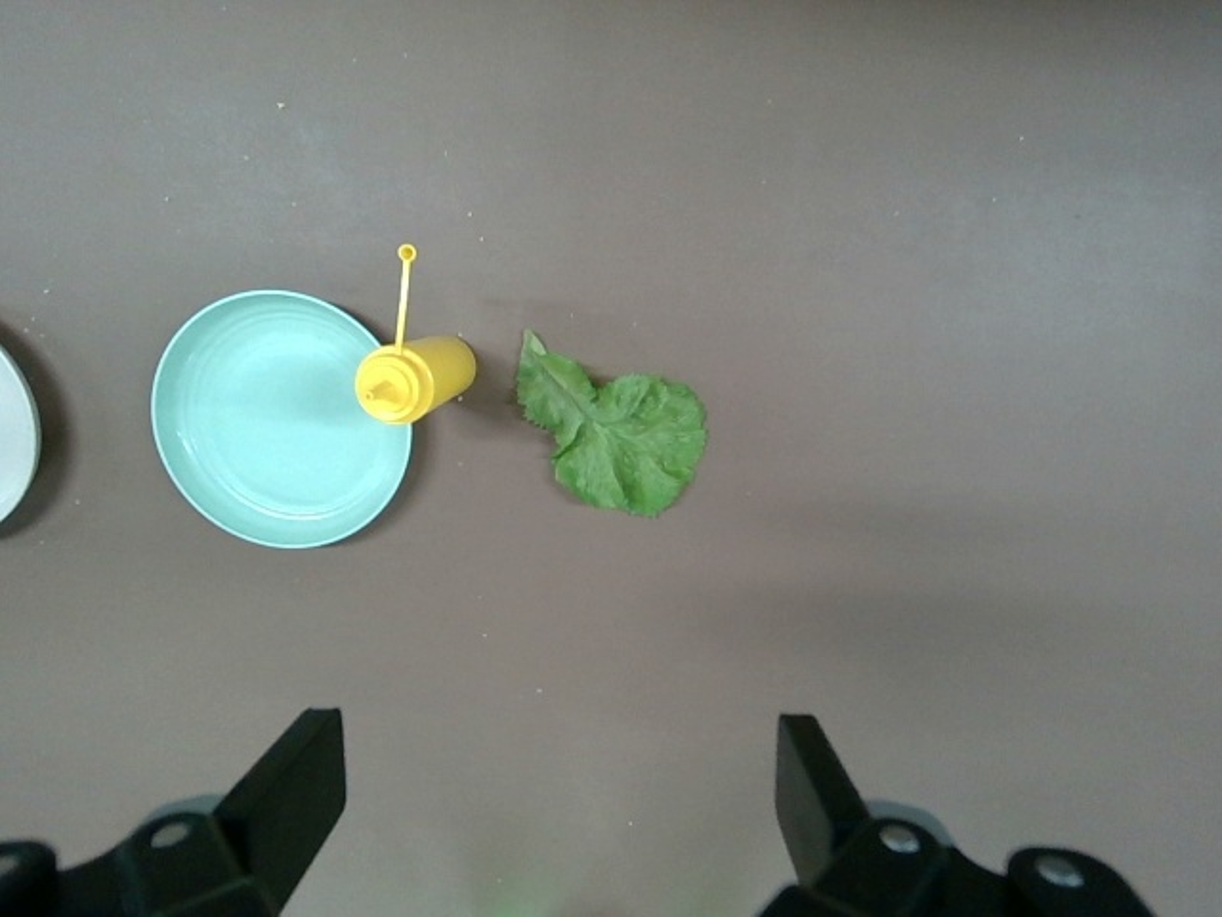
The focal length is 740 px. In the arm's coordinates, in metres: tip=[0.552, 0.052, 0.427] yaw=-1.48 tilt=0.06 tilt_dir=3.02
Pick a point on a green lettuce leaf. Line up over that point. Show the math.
Green lettuce leaf: at (631, 434)
Where the gripper would land: (602, 445)
Error right in the picture ~ 0.022 m
Error up in the picture ~ 0.009 m
Picture right, in the arm's axes = (cos(yaw), sin(yaw)) = (cos(-1.48), sin(-1.48)) = (0.091, -0.996)
Picture up, in the arm's axes = (-sin(yaw), cos(yaw)) = (0.996, 0.091)
Move = error right * picture right + error up * picture up = 0.022 * (0.091, -0.996) + 0.009 * (0.996, 0.091) = (0.011, -0.021) m
Target = tip + move = (0.552, 0.052) + (0.011, -0.021) = (0.563, 0.031) m
Distance to move = sqrt(0.011**2 + (-0.021)**2) = 0.024 m
Lined up already (within 0.02 m)? 0.024 >= 0.02, so no
